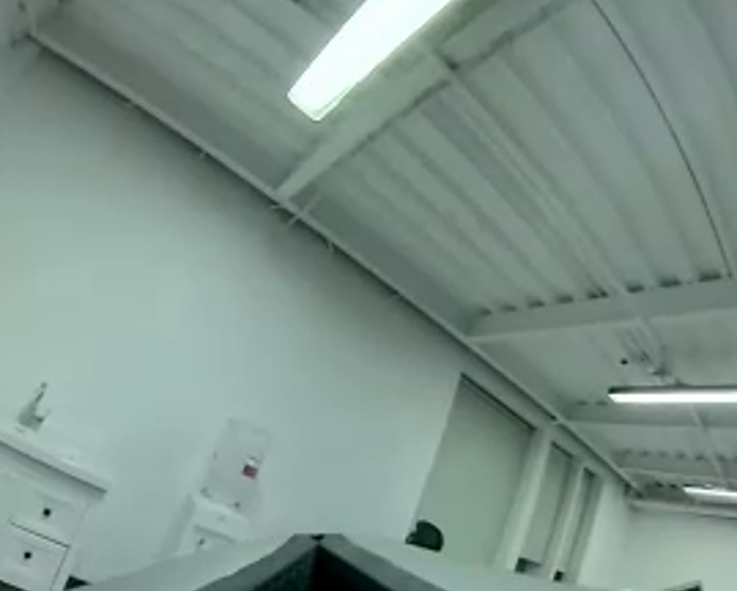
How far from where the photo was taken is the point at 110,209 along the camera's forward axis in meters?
2.237

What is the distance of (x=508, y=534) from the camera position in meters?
3.994

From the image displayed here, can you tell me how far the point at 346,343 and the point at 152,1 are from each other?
8.315ft

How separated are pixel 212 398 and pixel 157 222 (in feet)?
3.815

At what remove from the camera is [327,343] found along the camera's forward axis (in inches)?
117.16

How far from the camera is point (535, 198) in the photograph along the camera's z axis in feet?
7.520

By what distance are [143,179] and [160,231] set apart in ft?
1.210

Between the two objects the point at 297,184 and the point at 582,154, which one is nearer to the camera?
the point at 582,154

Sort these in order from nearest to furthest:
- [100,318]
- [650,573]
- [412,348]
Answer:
[100,318] < [412,348] < [650,573]

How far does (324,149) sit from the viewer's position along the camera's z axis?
223.5 cm

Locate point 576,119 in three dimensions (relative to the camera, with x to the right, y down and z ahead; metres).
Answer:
(0.957, -0.812, 1.782)

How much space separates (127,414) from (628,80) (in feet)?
9.725

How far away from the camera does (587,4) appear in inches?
52.55

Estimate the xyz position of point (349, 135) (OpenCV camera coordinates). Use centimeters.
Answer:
(-8.7, -81.9, 207.1)

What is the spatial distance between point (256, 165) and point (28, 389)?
1.956 metres

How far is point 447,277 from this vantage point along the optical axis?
3325 mm

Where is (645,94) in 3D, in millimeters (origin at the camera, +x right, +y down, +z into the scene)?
(1167, -852, 1539)

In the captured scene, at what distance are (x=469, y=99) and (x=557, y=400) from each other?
3603 mm

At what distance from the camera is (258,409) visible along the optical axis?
8.416 feet

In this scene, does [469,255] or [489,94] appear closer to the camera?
[489,94]

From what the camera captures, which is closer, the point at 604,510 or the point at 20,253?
the point at 20,253

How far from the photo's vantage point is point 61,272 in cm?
200.0

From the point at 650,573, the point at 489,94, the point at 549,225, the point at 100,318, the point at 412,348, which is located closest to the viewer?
the point at 489,94
